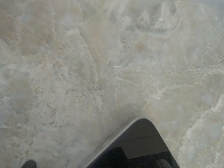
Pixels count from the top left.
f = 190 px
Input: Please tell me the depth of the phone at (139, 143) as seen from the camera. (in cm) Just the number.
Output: 12.6
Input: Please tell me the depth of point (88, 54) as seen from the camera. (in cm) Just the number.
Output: 12.4
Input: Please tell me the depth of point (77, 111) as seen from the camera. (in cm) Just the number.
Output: 11.6
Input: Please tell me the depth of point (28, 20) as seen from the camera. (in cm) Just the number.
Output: 10.8
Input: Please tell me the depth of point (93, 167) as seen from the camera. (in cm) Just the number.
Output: 11.3
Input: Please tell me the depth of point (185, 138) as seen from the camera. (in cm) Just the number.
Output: 15.3
